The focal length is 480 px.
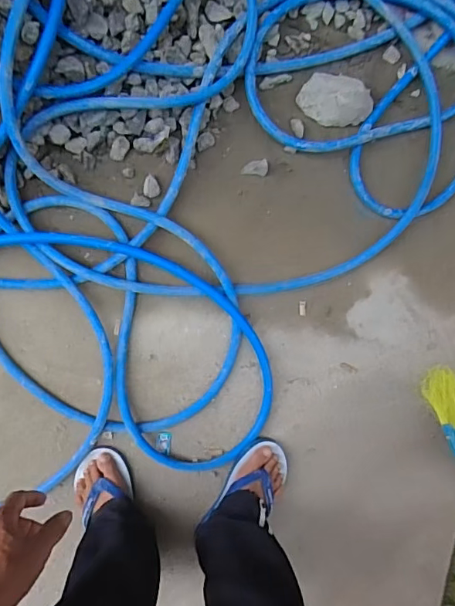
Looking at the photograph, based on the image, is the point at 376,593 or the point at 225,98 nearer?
the point at 225,98

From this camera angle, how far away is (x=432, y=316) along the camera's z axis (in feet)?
3.149

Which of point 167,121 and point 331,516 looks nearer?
point 167,121

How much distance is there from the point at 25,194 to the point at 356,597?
1000 millimetres

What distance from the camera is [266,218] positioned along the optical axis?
3.028ft

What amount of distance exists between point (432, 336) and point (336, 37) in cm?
60.6

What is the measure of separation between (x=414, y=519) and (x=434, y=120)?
775 mm

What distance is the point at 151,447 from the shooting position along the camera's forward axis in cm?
89.7

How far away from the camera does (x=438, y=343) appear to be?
3.163 ft

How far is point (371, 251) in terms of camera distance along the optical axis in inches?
36.57

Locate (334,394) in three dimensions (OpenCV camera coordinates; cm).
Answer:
(21.1, 18.0, 94.7)

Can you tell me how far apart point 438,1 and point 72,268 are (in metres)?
0.794

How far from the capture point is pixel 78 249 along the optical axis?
2.880 feet

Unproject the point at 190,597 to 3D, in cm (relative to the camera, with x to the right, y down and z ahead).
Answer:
(-7.2, 57.6, 94.3)

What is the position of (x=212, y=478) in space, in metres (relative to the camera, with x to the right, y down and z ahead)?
(-0.028, 0.332, 0.914)

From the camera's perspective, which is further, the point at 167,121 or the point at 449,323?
the point at 449,323

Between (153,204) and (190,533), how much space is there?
62.0 cm

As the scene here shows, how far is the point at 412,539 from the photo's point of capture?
96.7 cm

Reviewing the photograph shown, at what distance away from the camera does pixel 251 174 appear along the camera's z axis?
89.6 cm

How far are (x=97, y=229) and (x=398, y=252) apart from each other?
1.880ft

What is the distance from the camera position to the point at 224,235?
92.8cm
